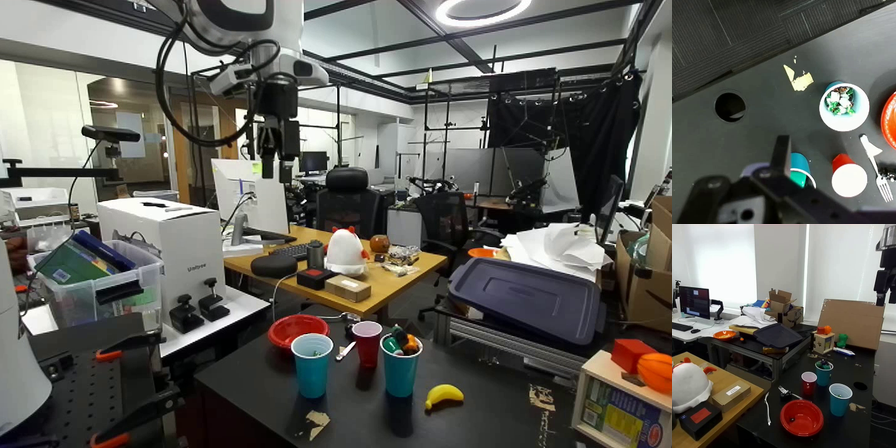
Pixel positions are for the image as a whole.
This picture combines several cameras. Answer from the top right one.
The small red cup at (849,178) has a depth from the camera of 59.8 cm.
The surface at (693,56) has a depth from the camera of 137.5 cm.
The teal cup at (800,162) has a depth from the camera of 64.7 cm.
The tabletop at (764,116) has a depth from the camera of 69.5 cm.
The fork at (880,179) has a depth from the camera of 71.5 cm.
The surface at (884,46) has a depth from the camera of 62.5 cm.
